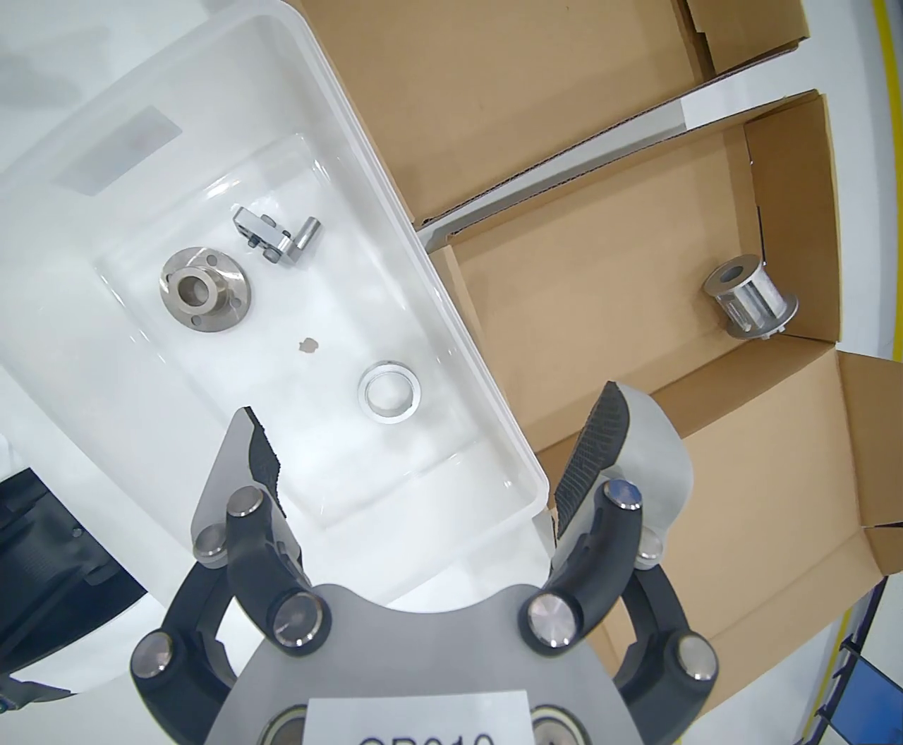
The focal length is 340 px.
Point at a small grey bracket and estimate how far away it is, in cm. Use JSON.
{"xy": [279, 235], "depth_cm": 21.5}
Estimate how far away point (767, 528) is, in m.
0.29
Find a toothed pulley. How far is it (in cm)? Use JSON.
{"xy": [751, 298], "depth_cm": 26.5}
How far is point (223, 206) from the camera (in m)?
0.22
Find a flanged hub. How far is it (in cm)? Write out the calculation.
Position in the image: (203, 288)
Endpoints: (205, 247), (205, 332)
Apparent size = 332 - 247 = 85 px
Real size ~ 5.7 cm
Distance = focal length * real size / apparent size = 340 * 5.7 / 85 = 22.8 cm
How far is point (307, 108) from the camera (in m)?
0.21
